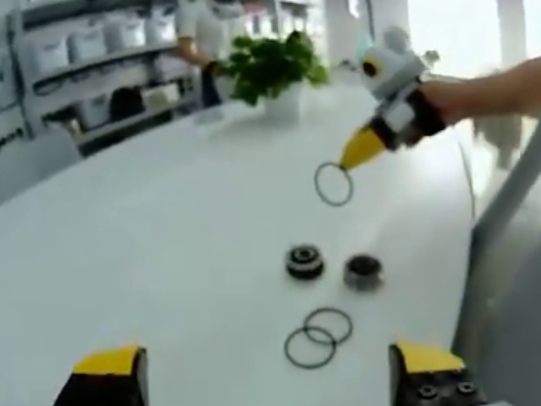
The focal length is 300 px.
Input: camera to pixel (105, 95) distance pls
I need it in centimetres. Format: JSON
Output: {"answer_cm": 199.8}
Input: Order pixel (204, 7) and pixel (277, 370) by distance to the camera: which is closest? Format: JSON
Output: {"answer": "pixel (277, 370)"}
Input: When you look at this picture and think about how far things are from the camera, which would you say is nearer, pixel (202, 241) or pixel (263, 308)? Format: JSON
Output: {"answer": "pixel (263, 308)"}
